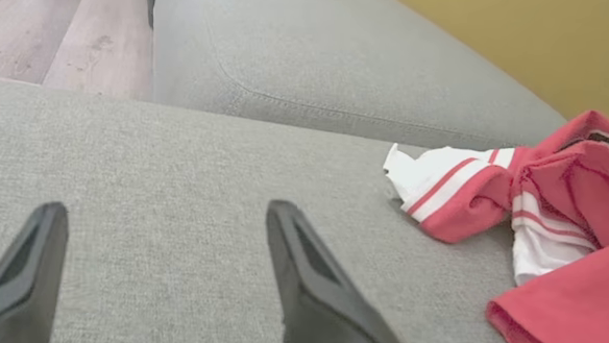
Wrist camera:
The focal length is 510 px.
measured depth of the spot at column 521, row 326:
10.8 inches
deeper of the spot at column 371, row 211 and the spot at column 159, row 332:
the spot at column 371, row 211
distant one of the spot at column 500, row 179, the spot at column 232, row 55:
the spot at column 232, row 55
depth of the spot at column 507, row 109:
29.9 inches
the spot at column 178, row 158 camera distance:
12.6 inches
